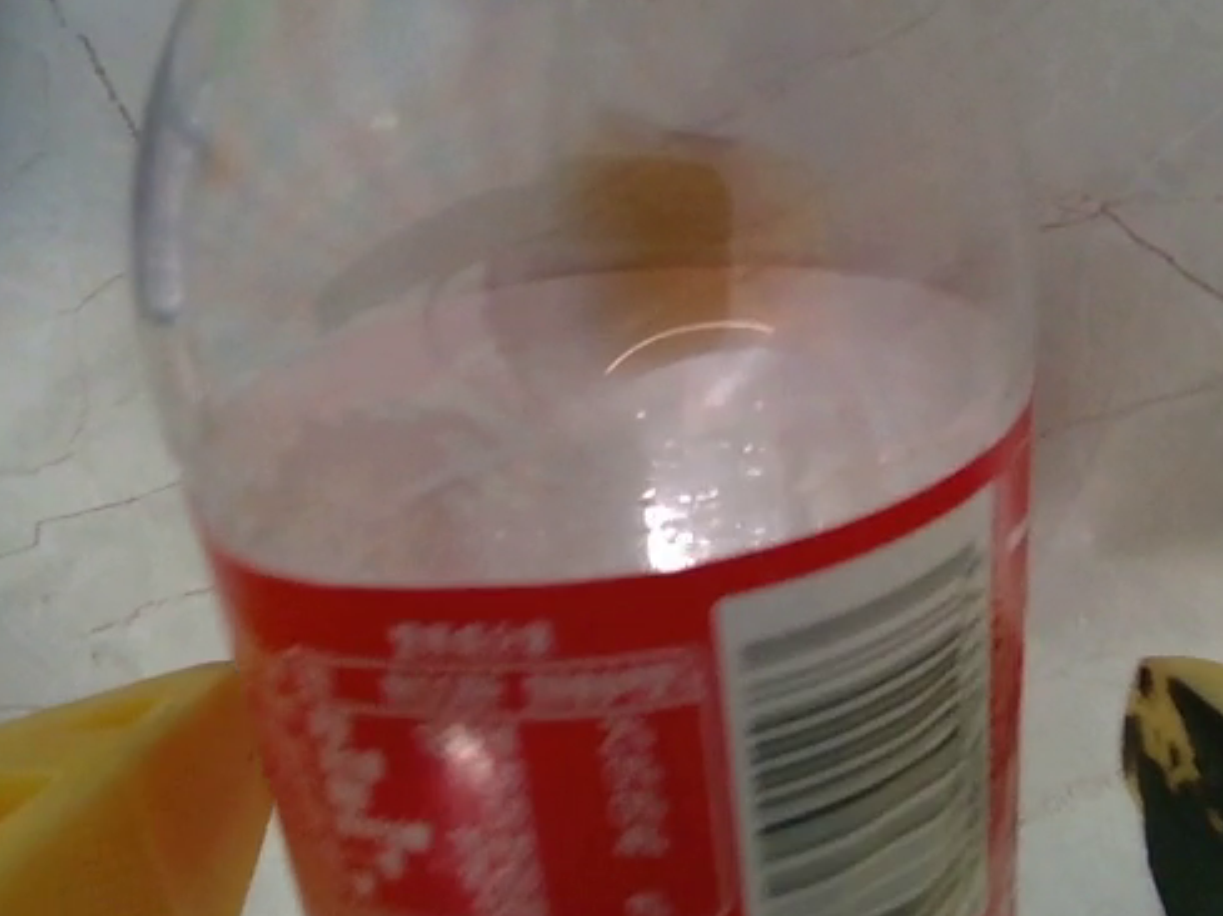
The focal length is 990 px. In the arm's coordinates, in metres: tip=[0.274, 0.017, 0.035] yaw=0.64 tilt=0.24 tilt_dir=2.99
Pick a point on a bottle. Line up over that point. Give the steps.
Bottle: at (581, 244)
Going straight down, the gripper lands at: (699, 712)
Error right in the picture ≈ -0.016 m
Error up in the picture ≈ 0.041 m
Picture right, in the arm's axes = (cos(yaw), sin(yaw)) = (cos(0.64), sin(0.64)) = (0.802, 0.597)
Picture up, in the arm's axes = (-sin(yaw), cos(yaw)) = (-0.597, 0.802)
Move = error right · picture right + error up · picture up = -0.016 · (0.802, 0.597) + 0.041 · (-0.597, 0.802) = (-0.037, 0.023) m
Goal = tip + move = (0.274, 0.017) + (-0.037, 0.023) = (0.237, 0.040) m
Length of the move = √((-0.037)² + 0.023²) = 0.044 m
Lined up already (within 0.02 m)? 0.044 ≥ 0.02, so no
